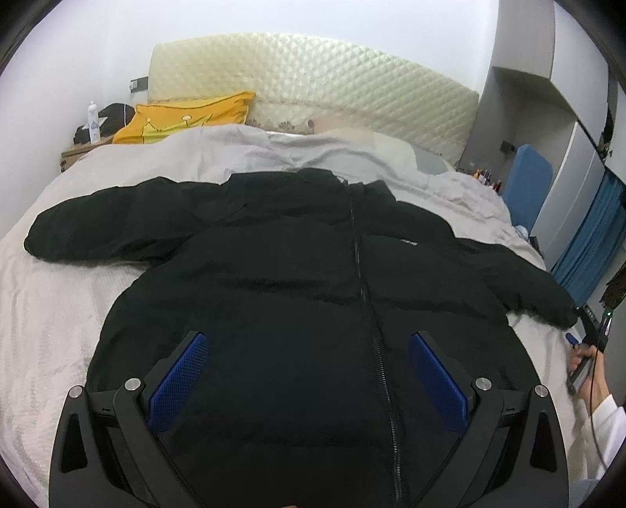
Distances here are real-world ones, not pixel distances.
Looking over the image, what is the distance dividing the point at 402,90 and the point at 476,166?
2.255 ft

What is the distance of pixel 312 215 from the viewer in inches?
15.63

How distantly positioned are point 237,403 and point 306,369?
66 millimetres

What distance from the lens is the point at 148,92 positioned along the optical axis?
0.810m

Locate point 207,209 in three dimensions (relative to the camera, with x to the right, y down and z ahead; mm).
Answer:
(-160, -82, 348)

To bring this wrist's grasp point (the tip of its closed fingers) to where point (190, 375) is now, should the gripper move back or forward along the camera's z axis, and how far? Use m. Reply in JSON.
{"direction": "back", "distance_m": 0.042}

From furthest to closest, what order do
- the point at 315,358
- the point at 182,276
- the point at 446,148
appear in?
the point at 446,148, the point at 182,276, the point at 315,358

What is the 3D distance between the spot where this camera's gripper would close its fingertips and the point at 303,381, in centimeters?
8.3

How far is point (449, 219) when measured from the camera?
0.577 metres

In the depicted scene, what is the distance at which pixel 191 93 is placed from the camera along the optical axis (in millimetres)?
865

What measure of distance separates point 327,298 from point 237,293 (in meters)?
0.101

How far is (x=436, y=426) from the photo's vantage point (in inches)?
5.93

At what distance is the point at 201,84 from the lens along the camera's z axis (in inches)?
33.07

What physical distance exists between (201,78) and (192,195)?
0.964 m

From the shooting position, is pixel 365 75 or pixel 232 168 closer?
pixel 232 168

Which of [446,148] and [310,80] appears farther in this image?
[446,148]

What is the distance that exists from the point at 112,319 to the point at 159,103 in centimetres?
125.9

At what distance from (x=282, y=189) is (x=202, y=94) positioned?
0.956 m

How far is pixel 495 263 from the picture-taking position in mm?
368

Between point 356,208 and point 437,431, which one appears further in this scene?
point 356,208

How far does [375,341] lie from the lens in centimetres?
22.9

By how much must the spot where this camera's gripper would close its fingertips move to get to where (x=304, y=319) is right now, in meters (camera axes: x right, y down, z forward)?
(-0.004, 0.024, 0.109)

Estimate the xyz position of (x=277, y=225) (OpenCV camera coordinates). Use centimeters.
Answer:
(-4.7, -5.5, 35.6)

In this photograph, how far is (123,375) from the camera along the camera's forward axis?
14.9 centimetres

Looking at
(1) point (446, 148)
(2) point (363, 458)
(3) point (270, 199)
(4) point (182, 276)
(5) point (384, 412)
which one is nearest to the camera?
(2) point (363, 458)

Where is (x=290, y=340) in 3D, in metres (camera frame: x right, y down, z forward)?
(-0.018, 0.074, 0.216)

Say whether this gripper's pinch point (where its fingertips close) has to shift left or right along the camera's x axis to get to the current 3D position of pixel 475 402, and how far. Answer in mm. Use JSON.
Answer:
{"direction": "right", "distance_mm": 58}
